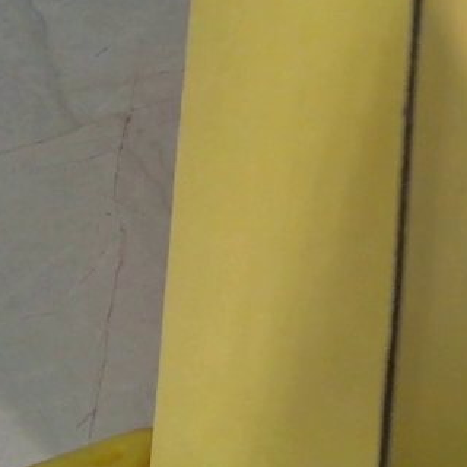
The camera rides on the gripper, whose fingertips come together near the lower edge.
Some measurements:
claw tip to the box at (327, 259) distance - 4.9 centimeters.
